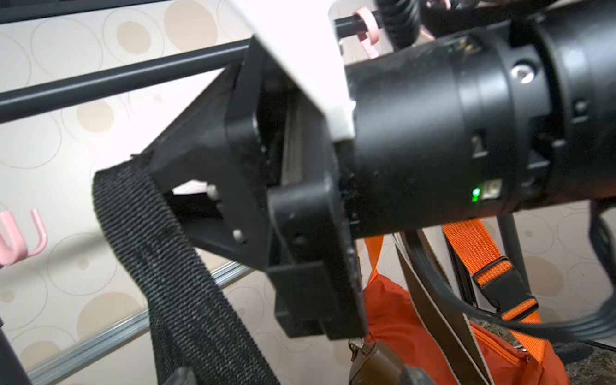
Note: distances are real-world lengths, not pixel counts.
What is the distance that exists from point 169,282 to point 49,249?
581 mm

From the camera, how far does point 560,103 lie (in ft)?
0.264

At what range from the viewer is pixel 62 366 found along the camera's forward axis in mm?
491

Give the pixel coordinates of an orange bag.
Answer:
(411, 313)

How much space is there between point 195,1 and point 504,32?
2.316 ft

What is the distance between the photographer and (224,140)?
3.43 inches

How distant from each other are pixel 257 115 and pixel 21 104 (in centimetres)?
23.4

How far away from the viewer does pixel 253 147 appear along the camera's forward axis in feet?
0.284

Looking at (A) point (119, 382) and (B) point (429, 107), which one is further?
(A) point (119, 382)

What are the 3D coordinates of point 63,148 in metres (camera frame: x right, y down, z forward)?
(-0.426, -0.071, 0.529)

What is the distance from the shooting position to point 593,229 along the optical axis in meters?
0.114

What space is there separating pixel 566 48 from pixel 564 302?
3.074ft

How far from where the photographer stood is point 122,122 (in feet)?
1.885

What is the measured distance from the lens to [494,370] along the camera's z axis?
38.8 centimetres

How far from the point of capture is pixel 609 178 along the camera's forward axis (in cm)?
8.5

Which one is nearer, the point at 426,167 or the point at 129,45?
the point at 426,167

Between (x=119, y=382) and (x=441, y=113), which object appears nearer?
(x=441, y=113)

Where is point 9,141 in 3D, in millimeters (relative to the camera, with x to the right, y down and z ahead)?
(-489, -78, 496)
